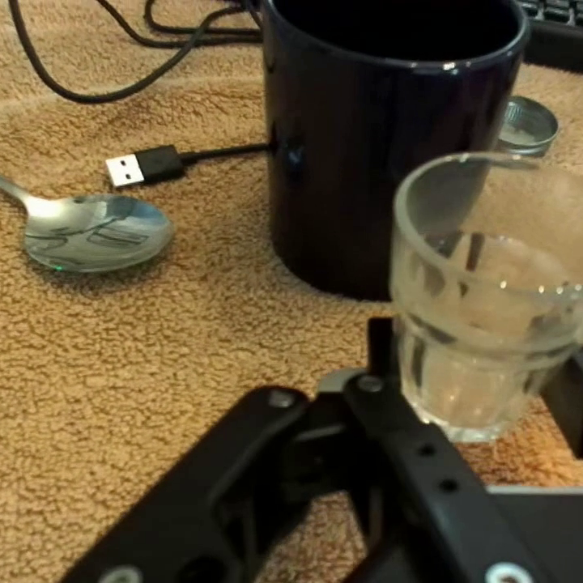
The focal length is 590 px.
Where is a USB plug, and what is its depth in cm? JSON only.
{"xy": [149, 167], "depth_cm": 25.1}
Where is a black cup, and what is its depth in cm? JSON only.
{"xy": [390, 70], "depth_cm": 15.6}
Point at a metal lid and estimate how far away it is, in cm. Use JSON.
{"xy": [531, 122], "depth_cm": 30.6}
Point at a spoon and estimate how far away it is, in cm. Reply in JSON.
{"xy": [99, 231], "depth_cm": 21.1}
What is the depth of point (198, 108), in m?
0.29
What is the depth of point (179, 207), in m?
0.25
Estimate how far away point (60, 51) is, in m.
0.32
